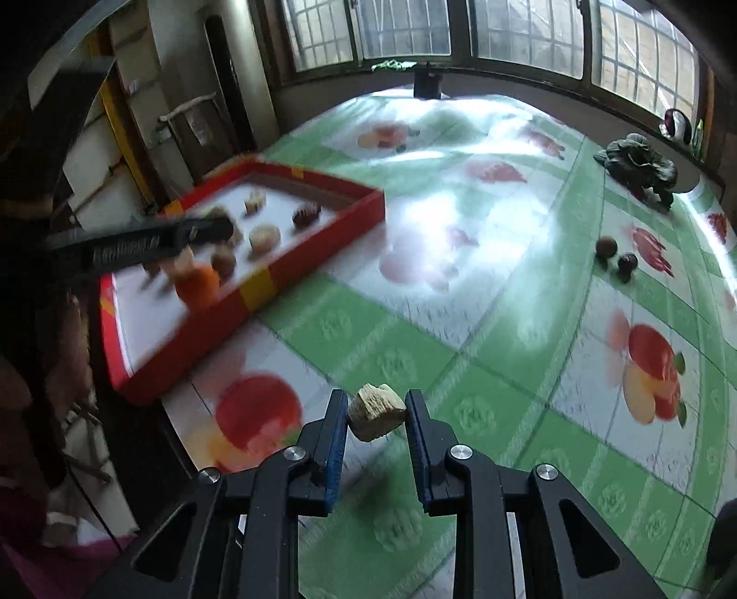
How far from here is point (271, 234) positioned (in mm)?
223

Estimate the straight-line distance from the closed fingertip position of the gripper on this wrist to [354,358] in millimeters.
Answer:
44

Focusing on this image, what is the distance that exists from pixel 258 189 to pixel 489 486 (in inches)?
15.38

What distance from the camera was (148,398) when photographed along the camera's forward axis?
0.491 ft

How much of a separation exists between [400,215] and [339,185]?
0.07m

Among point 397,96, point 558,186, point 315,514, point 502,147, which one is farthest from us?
point 397,96

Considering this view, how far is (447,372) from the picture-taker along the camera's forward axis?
0.508 ft

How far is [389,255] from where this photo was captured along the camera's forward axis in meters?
0.22

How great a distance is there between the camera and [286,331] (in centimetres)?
18.5

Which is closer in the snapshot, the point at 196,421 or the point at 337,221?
the point at 196,421

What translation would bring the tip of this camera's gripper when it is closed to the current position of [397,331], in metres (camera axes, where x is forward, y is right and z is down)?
(0.045, 0.015, -0.034)

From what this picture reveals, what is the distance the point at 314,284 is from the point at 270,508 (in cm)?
17.0

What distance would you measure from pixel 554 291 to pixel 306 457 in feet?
0.65

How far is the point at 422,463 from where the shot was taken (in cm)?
7.6

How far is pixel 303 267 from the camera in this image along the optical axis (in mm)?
209

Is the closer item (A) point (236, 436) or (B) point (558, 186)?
(A) point (236, 436)

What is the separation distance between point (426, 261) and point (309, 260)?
8.9cm

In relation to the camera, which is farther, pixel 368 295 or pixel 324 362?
pixel 368 295

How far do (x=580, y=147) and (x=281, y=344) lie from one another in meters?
0.63

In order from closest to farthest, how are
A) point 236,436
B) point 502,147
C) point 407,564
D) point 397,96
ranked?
point 407,564 → point 236,436 → point 502,147 → point 397,96

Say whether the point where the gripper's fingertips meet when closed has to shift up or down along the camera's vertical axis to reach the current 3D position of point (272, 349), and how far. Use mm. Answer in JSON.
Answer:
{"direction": "up", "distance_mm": 22}

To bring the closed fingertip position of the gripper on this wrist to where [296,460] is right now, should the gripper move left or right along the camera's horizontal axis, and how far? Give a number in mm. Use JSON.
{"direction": "left", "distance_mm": 23}

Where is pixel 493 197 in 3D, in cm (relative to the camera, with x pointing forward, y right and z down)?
(26.2, 13.1, -14.0)

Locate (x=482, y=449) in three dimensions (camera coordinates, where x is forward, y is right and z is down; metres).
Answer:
(0.127, 0.056, 0.061)

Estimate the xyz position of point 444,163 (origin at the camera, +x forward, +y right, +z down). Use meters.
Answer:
(0.326, 0.098, -0.221)

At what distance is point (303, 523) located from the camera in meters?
0.11

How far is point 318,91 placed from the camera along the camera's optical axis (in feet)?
4.32
